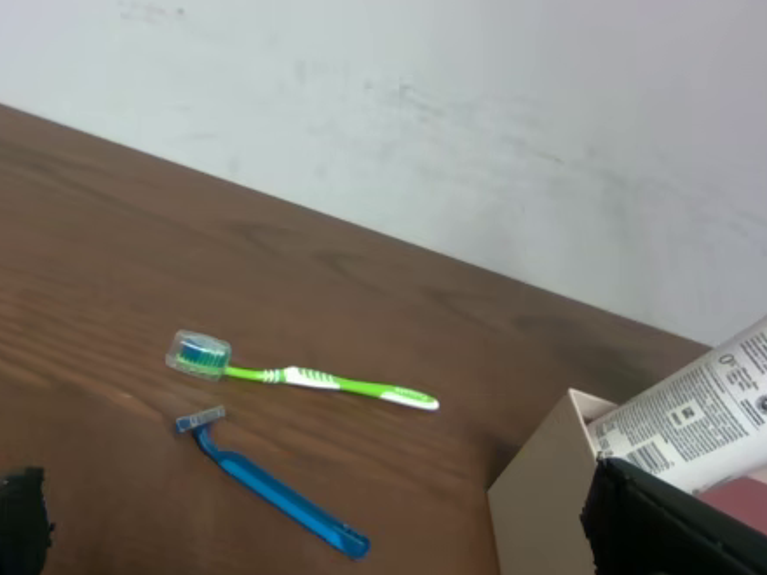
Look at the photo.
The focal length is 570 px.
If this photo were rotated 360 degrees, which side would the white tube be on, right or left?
Right
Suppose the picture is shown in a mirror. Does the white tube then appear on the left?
Yes
